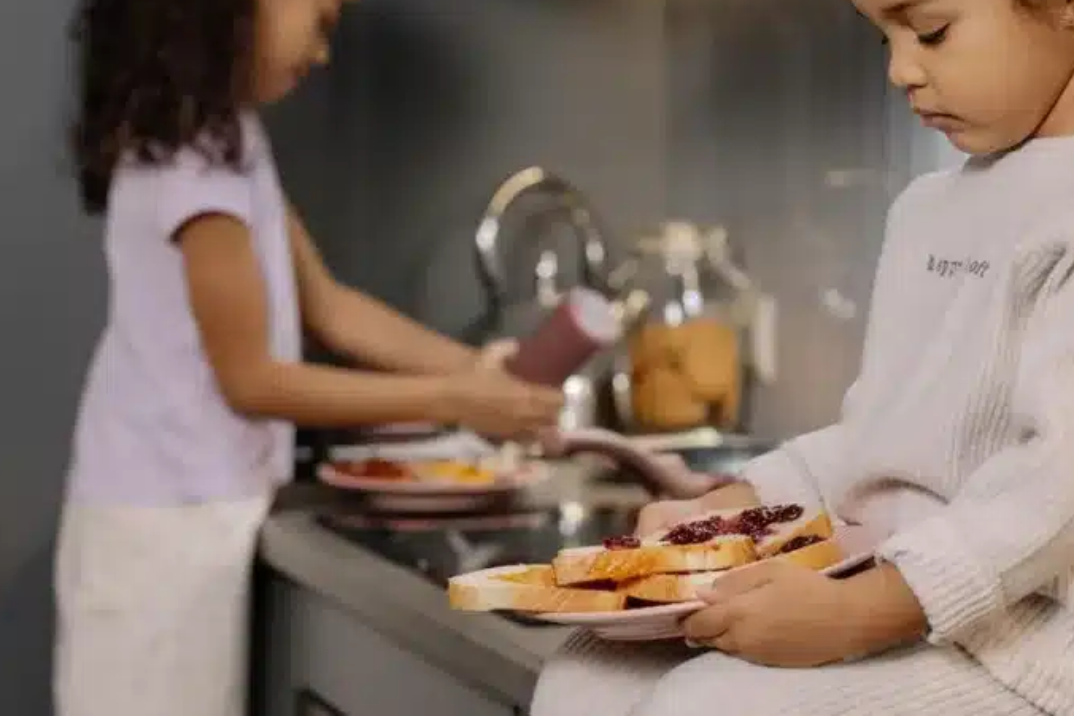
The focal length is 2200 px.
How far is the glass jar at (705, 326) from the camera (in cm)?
247.3
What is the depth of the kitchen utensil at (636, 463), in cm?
204.3
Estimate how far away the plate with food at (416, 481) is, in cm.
215.4
